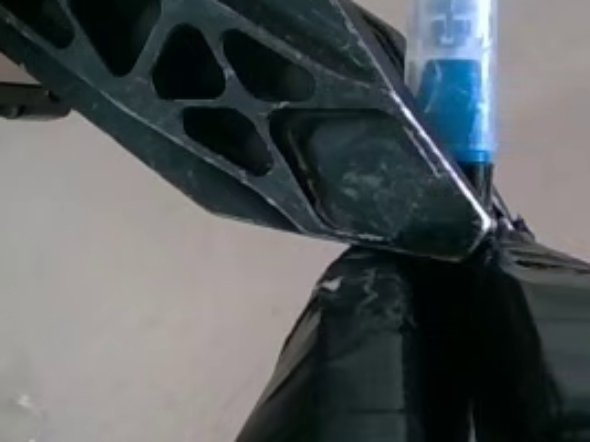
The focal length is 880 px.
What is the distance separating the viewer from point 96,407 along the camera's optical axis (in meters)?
0.239

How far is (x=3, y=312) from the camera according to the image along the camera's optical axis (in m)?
0.257

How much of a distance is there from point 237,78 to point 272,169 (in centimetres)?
1.0

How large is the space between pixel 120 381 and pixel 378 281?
17.6cm

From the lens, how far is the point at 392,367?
0.218 ft

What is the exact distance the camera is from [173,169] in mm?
99

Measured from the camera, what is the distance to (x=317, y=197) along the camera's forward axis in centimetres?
9.1

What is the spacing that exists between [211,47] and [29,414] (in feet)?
0.575

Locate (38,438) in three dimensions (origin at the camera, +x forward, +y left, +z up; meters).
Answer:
(0.238, 0.068, -0.058)

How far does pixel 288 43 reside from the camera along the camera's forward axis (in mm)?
90

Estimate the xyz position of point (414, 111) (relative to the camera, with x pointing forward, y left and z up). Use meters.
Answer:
(0.085, -0.012, 0.011)

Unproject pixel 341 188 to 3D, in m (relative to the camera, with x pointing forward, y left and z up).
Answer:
(0.088, -0.005, 0.003)

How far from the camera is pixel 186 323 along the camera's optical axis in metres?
0.244

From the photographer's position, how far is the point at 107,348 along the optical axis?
0.246 metres

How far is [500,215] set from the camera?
8.6 cm

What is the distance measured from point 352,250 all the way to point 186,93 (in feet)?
0.090
